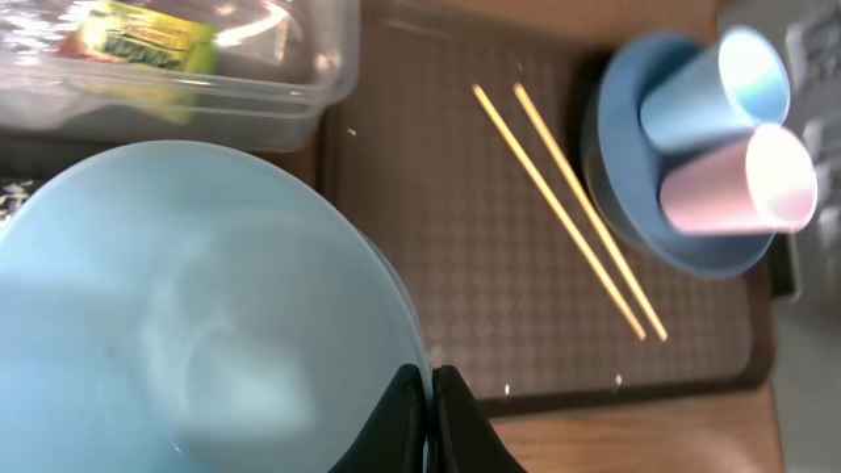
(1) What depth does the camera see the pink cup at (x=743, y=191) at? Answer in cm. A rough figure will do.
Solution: 30
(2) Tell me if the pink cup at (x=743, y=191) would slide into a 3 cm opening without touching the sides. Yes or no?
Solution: no
